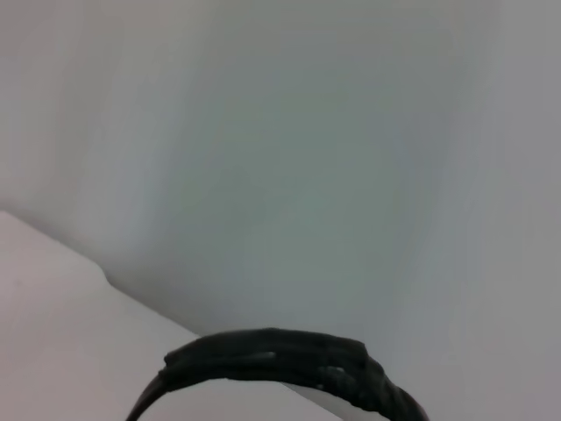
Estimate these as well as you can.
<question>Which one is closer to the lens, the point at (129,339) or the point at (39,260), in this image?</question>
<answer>The point at (129,339)</answer>
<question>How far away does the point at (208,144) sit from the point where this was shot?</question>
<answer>53.7cm</answer>
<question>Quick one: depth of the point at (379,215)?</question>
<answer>45.7cm</answer>
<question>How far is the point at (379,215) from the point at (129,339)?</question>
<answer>25.3cm</answer>
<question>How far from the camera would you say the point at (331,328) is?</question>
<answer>49.0cm</answer>
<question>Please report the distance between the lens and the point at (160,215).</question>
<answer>57.5cm</answer>
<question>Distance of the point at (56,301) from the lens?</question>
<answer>51.6cm</answer>
